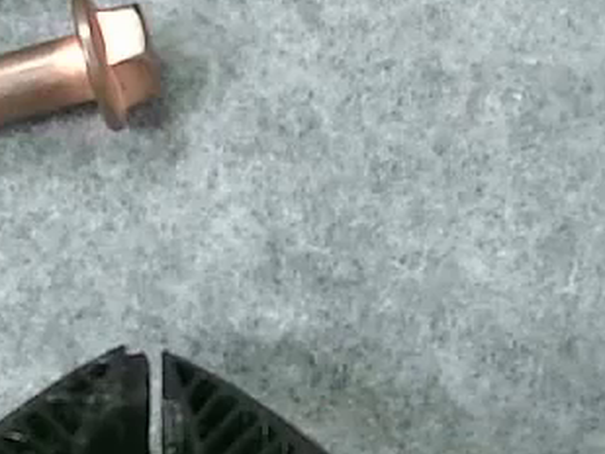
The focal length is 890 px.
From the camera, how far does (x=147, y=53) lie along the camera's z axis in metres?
0.131

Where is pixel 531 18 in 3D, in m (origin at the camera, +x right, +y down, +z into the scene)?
(0.037, -0.034, 0.150)

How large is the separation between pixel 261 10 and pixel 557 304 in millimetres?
67

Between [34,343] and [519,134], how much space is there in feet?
0.278

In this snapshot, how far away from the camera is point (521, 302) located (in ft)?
0.477

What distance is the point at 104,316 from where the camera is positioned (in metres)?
0.138

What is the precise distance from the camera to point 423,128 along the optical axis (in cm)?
14.6

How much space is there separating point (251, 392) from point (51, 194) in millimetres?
45

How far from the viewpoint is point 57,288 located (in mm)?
138

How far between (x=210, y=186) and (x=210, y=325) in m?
0.022

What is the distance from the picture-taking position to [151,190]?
0.141 m

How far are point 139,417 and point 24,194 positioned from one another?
1.76 inches

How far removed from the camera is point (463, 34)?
148 mm

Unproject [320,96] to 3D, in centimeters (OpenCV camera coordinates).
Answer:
(0.3, -2.1, 14.5)

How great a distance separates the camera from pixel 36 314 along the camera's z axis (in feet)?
0.451

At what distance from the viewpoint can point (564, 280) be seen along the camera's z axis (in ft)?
0.481

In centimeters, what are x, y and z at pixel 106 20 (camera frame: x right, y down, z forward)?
(-2.9, -3.1, 13.0)
